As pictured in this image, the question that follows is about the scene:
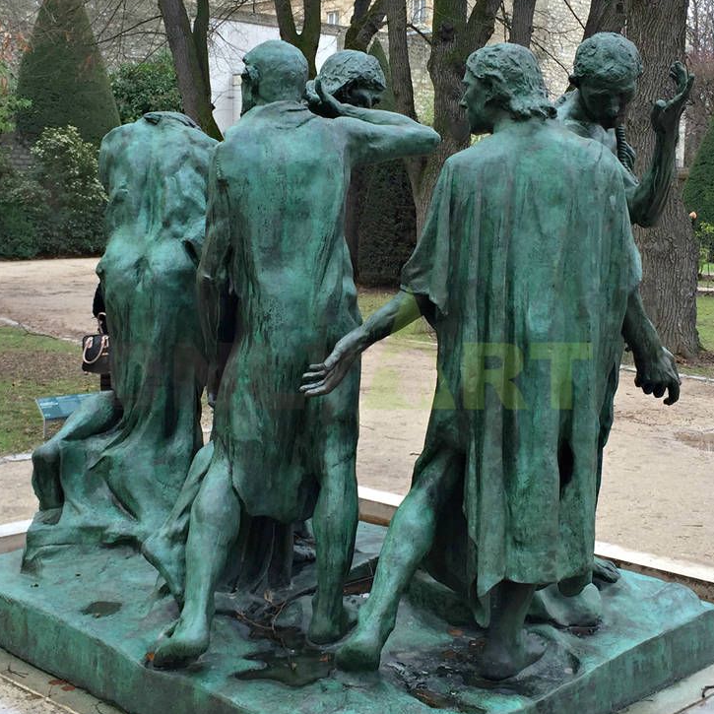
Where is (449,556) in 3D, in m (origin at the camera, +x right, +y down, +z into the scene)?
(0.28, 0.61, 3.71)

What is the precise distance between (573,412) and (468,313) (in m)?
0.41

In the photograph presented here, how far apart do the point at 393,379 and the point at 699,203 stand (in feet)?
58.2

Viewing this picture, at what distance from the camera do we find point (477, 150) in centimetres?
339

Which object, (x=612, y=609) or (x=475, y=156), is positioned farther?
(x=612, y=609)

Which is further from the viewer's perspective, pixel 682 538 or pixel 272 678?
pixel 682 538

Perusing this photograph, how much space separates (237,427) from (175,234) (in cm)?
111

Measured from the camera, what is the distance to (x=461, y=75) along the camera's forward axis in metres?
14.5

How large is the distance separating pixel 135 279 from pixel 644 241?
34.7 ft

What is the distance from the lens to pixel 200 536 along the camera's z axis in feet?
11.8

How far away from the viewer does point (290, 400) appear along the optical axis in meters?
3.63

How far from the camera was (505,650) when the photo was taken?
3.48 metres

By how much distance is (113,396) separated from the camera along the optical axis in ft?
15.8

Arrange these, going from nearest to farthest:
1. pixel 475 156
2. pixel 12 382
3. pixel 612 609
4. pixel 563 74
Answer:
pixel 475 156, pixel 612 609, pixel 12 382, pixel 563 74

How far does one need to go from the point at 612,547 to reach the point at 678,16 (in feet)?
30.3

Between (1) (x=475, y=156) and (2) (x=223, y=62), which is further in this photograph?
(2) (x=223, y=62)

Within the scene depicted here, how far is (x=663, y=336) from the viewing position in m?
14.5

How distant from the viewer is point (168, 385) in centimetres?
454

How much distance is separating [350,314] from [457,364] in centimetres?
41

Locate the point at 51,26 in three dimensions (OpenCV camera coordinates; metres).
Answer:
(-5.92, -6.42, 23.30)

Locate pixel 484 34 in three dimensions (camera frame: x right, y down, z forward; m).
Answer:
(1.58, -3.99, 14.96)

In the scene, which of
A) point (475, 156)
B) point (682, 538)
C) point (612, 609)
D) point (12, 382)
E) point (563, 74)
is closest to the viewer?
point (475, 156)

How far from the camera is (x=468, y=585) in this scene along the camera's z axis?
3.51 m
